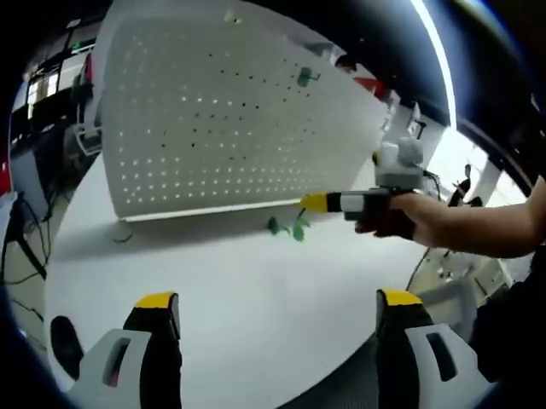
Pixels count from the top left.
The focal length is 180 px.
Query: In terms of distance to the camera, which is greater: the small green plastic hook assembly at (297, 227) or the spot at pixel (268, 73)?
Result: The small green plastic hook assembly at (297, 227)
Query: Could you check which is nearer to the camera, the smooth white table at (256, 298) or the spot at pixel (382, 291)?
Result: The spot at pixel (382, 291)
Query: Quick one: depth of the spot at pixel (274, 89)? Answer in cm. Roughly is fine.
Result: Around 27 cm
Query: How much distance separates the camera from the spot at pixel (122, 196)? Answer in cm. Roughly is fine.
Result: Around 25 cm
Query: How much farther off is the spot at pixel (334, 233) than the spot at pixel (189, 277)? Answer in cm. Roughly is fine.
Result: Around 20 cm
